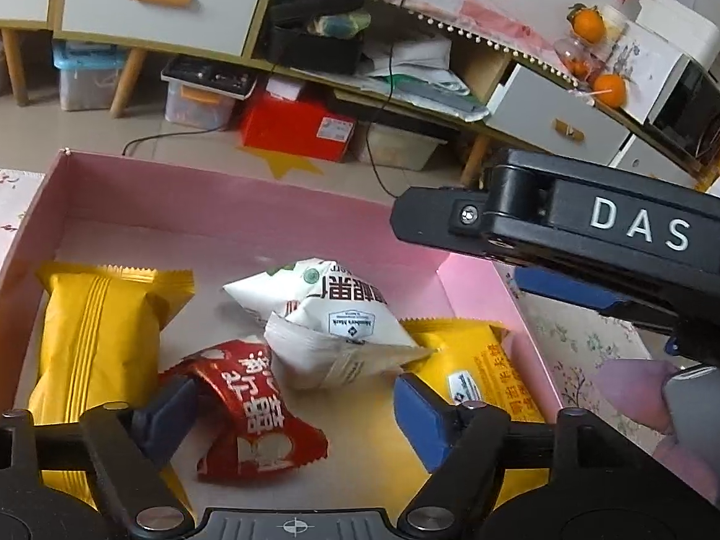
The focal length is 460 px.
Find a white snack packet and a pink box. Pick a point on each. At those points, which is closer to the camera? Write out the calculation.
White snack packet: at (332, 331), depth ≈ 18.6 cm
Pink box: at (98, 209), depth ≈ 23.3 cm
Depths: 18.6 < 23.3
Answer: white snack packet
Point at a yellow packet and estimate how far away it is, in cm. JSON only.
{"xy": [105, 314], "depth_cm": 15.3}
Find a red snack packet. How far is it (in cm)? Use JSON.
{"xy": [260, 440], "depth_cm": 15.7}
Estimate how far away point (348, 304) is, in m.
0.19
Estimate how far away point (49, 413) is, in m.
0.12
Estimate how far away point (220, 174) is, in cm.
23.5
